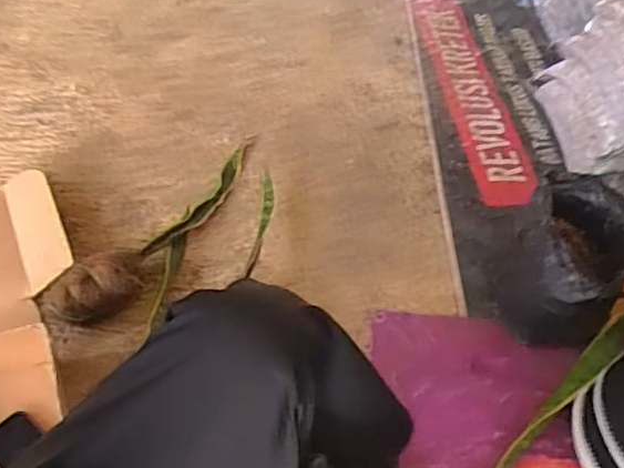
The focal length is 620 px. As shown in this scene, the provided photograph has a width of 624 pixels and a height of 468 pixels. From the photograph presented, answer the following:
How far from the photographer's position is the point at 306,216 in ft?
3.56

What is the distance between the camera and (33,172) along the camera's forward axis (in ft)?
3.43

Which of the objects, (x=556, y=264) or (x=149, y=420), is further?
(x=556, y=264)

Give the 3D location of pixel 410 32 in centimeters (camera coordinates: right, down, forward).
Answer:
(23.8, -48.4, 150.2)

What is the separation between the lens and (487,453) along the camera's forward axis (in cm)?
83.1

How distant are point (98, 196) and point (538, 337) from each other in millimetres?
749

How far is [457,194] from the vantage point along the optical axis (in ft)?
3.81

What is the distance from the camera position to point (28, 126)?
45.64 inches

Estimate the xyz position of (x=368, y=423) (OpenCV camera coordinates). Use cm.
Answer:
(5.1, 17.1, 56.1)

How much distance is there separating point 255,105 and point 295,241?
36.4 cm

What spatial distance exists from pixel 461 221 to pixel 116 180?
61.1 cm

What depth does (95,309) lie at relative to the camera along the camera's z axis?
882 mm

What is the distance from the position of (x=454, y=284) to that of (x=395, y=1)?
842 millimetres

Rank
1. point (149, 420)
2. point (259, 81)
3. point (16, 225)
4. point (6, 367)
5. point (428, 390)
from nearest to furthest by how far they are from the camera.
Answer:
point (149, 420) < point (6, 367) < point (428, 390) < point (16, 225) < point (259, 81)

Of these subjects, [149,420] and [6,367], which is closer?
[149,420]

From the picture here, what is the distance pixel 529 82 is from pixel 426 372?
0.75 metres

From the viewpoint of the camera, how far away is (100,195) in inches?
41.90

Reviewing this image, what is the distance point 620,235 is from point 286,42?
838mm

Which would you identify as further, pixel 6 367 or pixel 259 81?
pixel 259 81

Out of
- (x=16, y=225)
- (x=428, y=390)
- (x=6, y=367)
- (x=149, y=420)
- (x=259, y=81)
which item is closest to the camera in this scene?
(x=149, y=420)

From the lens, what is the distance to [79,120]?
47.11 inches

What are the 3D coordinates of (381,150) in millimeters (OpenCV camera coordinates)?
(136, -163, 1211)

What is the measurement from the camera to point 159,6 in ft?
5.02
